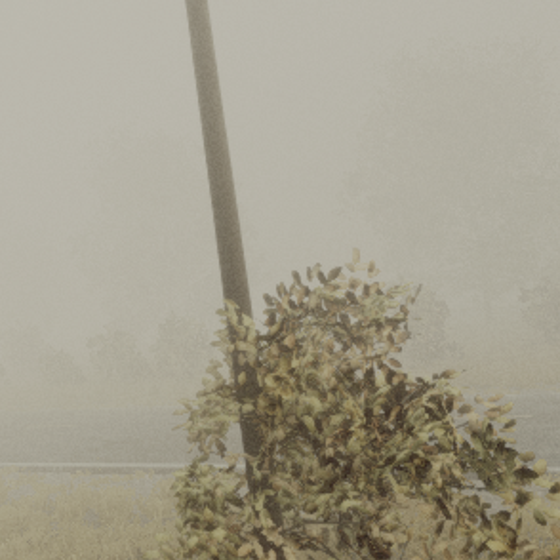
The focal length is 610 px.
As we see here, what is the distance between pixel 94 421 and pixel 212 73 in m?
14.5

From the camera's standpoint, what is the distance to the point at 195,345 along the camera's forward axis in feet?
90.5

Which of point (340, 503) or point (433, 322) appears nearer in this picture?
point (340, 503)

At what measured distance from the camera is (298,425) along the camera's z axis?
5.89m

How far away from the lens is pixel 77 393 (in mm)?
25763

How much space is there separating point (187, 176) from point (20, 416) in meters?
31.0

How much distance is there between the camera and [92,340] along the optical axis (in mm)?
28455

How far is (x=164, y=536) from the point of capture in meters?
6.09

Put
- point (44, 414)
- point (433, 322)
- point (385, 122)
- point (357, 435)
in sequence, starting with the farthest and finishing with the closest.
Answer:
point (385, 122) → point (433, 322) → point (44, 414) → point (357, 435)

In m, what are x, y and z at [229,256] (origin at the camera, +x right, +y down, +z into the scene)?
(-0.55, -0.26, 6.24)

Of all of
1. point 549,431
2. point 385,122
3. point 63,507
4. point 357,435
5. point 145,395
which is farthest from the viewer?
point 385,122

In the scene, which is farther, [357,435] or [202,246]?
[202,246]

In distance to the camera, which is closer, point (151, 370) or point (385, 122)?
point (151, 370)

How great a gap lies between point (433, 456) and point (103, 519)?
6.73 meters

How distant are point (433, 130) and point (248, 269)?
1762cm

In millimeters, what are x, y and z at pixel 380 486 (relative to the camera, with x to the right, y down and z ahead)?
(779, 1725, 5908)

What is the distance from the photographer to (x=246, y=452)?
6290 millimetres
